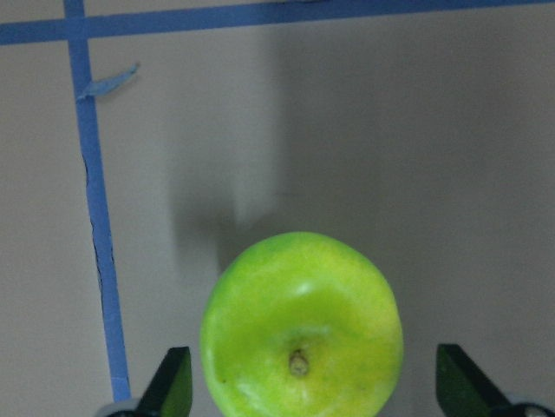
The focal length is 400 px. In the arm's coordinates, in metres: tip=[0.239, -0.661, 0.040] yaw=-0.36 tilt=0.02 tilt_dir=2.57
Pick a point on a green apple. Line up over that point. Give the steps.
Green apple: at (301, 334)
Going straight down, the gripper lands at: (311, 354)
Offset right in the picture: about -0.004 m
Offset up in the picture: about 0.018 m
Picture right, in the arm's axes = (cos(yaw), sin(yaw)) = (cos(-0.36), sin(-0.36)) = (0.936, -0.352)
Picture up, in the arm's axes = (-sin(yaw), cos(yaw)) = (0.352, 0.936)
Move = offset right * picture right + offset up * picture up = -0.004 * (0.936, -0.352) + 0.018 * (0.352, 0.936) = (0.003, 0.018) m
Goal = tip + move = (0.239, -0.661) + (0.003, 0.018) = (0.242, -0.643) m
Length of the move = sqrt(0.003^2 + 0.018^2) = 0.018 m
Lined up before moving (within 0.02 m)? 0.018 < 0.02, so yes
